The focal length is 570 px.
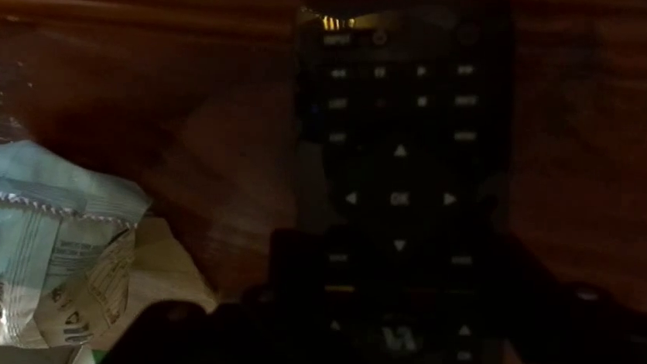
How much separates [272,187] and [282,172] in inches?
0.44

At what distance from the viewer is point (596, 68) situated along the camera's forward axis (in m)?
0.165

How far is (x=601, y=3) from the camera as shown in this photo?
0.499 ft

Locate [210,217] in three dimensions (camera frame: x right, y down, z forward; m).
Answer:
(-0.052, 0.016, 0.255)

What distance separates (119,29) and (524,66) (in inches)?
4.91

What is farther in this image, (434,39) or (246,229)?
(246,229)

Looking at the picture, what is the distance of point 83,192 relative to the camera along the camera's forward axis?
203 millimetres

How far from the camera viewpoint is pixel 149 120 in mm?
211

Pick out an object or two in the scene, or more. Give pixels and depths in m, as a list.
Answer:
- black remote control [400, 102]: 0.158 m
- glossy reddish-brown counter [628, 141]: 0.181 m
- snack bag [24, 248]: 0.197 m

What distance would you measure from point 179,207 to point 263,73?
0.096 meters

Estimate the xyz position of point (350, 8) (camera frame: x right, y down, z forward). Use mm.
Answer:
(7, -47, 157)

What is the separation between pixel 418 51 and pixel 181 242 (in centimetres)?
16.9

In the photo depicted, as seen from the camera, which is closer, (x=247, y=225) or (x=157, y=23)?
(x=157, y=23)

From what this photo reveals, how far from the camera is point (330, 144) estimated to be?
0.160 m

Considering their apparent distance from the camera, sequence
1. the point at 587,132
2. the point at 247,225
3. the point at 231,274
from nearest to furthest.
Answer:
the point at 587,132 < the point at 247,225 < the point at 231,274

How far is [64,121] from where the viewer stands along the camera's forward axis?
220mm

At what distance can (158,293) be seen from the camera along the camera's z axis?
32.9 centimetres

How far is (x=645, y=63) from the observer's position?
0.161 metres
